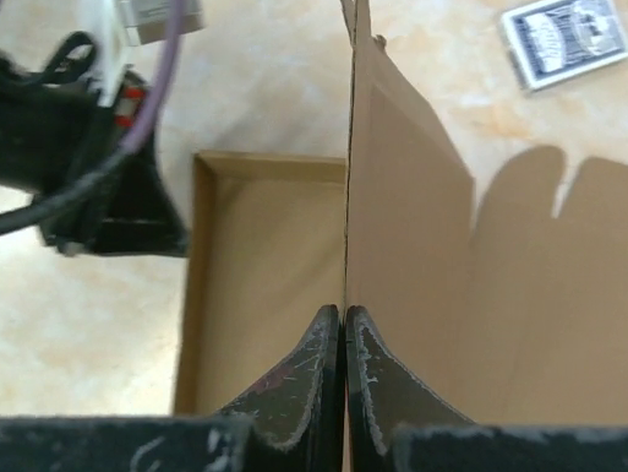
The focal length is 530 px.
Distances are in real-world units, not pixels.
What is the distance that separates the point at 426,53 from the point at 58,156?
0.930 feet

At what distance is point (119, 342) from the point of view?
1.334ft

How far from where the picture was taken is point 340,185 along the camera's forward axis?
41.3 cm

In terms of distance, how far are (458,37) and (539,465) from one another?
440mm

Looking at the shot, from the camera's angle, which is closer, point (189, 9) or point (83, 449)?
point (83, 449)

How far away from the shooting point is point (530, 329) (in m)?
0.402

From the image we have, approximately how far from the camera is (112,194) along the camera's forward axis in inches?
11.63

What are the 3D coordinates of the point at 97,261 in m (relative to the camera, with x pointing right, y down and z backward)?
(-0.162, 0.020, -0.411)

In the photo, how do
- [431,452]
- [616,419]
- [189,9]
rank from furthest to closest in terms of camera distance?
1. [616,419]
2. [189,9]
3. [431,452]

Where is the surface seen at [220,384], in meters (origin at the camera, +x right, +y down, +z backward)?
(-0.069, 0.111, -0.402)

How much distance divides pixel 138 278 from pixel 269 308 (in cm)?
10.1

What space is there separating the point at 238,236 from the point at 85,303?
12.4cm

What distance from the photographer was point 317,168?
1.238 ft

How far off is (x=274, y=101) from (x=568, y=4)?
0.803ft

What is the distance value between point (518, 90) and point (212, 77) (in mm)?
244

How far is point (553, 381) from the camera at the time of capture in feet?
1.305

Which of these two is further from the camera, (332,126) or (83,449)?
(332,126)

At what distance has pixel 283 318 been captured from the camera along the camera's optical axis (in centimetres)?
40.6

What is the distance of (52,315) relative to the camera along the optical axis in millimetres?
408

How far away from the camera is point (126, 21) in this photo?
10.35 inches

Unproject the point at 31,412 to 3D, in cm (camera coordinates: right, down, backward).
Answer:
(-20.7, 13.0, -40.4)

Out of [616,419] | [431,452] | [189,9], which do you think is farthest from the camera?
[616,419]

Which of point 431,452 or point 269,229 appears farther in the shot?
point 269,229
